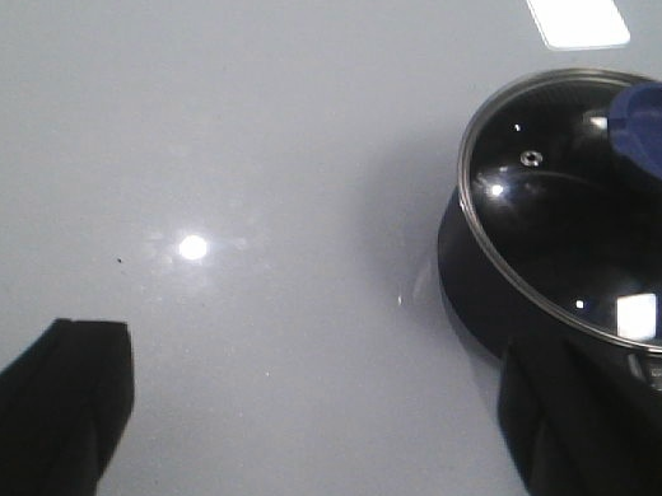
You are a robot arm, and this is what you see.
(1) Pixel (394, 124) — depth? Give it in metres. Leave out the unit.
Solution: 0.449
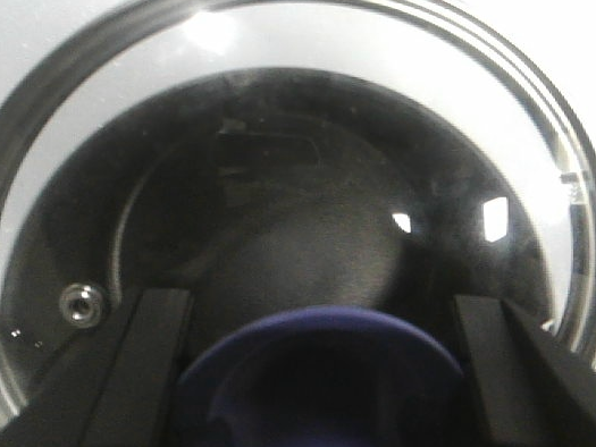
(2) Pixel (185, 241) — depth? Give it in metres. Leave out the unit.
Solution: 0.217
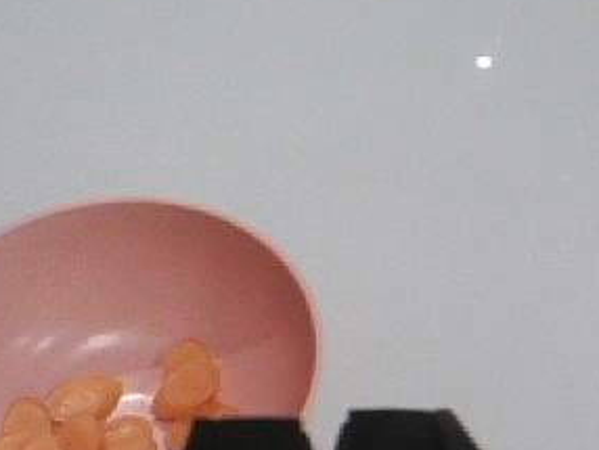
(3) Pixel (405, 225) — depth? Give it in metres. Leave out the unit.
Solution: 0.436
